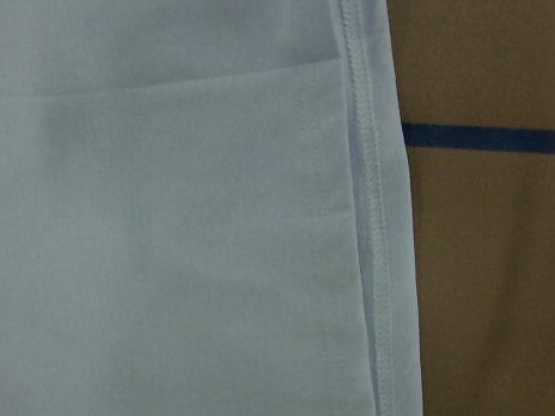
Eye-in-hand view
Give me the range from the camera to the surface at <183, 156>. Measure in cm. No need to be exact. The surface at <183, 156> sits 24 cm from the camera.
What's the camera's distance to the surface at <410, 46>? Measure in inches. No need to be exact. The surface at <410, 46> appears at a camera distance of 9 in.
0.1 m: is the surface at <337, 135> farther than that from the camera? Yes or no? Yes.
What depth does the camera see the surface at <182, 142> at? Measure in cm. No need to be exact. The surface at <182, 142> lies at roughly 24 cm from the camera.
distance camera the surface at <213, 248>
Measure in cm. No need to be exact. In camera coordinates, the surface at <213, 248> has a depth of 24 cm.
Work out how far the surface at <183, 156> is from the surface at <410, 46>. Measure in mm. From the surface at <183, 156> to the surface at <410, 46> it is 107 mm.
